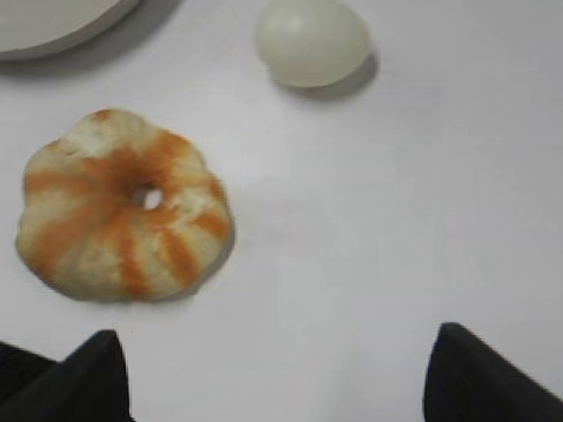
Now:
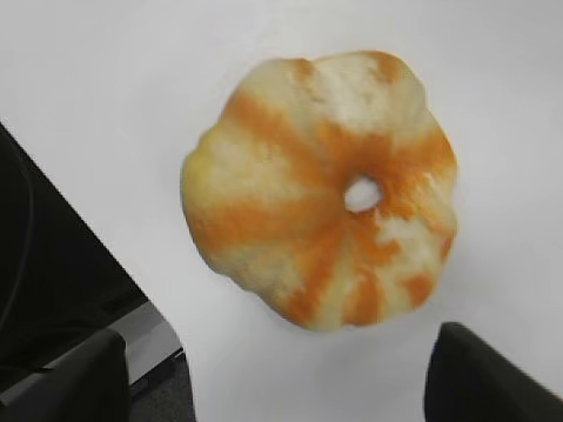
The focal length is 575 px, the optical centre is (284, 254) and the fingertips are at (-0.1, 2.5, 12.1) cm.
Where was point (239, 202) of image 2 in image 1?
[44, 227]
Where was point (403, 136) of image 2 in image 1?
[139, 144]
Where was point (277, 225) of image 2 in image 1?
[76, 226]
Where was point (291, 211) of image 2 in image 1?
[80, 213]
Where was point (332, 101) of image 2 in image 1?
[80, 149]
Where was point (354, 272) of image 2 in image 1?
[151, 232]
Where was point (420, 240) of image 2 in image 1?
[192, 195]
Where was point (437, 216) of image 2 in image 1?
[195, 175]
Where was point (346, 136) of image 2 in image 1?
[99, 160]
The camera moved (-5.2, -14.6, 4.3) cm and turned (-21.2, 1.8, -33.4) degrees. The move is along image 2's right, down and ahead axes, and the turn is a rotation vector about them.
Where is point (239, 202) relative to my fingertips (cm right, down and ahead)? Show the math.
Same point in image 1: (44, 227)
Lens distortion: small
Corrected for the turn = (44, 227) rotated by (21.2, -1.8, 33.4) degrees = (118, -151)
Disparity in y = -151 - 202 = -353 px
Pixels from centre = -151 - 254 = -405 px
Depth = (focal length · move down - pixels from centre · move ahead) / disparity = (575 · (-14.6) - (-405) · 4.3) / (-353) = (-8395 - (-1741.5)) / (-353) = -6653.5 / (-353) = 18.8 cm
Right of the camera = (x - centre x) · depth / focal length = (239 - 284) · 18.8 / 575 = -1.5 cm
Down from the camera = (y - centre y) · depth / focal length = (202 - 254) · 18.8 / 575 = -1.7 cm
From the fingertips = (right, down, depth) - fingertips = (-1.5, -1.7, 18.8) - (-0.1, 2.5, 12.1) = (-1.4, -4.2, 6.7) cm
Between the fingers? no
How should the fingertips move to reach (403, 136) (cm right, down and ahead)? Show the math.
Same point in image 1: (139, 144)
Lens distortion: small
Corrected for the turn = (139, 144) rotated by (21.2, -1.8, 33.4) degrees = (262, -180)
Disparity in y = -180 - 136 = -316 px
Pixels from centre = -180 - 254 = -434 px
Depth = (focal length · move down - pixels from centre · move ahead) / disparity = (575 · (-14.6) - (-434) · 4.3) / (-316) = (-8395 - (-1866.2)) / (-316) = -6528.8 / (-316) = 20.7 cm
Right of the camera = (x - centre x) · depth / focal length = (403 - 284) · 20.7 / 575 = 4.3 cm
Down from the camera = (y - centre y) · depth / focal length = (136 - 254) · 20.7 / 575 = -4.2 cm
From the fingertips = (right, down, depth) - fingertips = (4.3, -4.2, 20.7) - (-0.1, 2.5, 12.1) = (4.4, -6.7, 8.6) cm
Between the fingers? no
